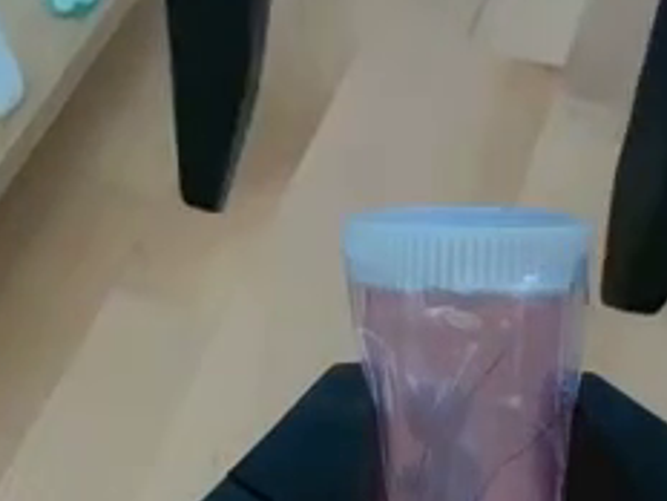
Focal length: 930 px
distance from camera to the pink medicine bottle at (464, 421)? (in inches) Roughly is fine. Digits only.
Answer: 4
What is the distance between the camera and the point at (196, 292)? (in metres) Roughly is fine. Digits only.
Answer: 0.37
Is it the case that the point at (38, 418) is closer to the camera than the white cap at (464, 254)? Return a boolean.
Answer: false
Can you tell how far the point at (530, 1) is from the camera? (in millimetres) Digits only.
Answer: 445
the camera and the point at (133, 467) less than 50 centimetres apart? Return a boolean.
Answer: true
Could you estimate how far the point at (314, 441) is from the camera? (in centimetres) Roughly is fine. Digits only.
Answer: 8
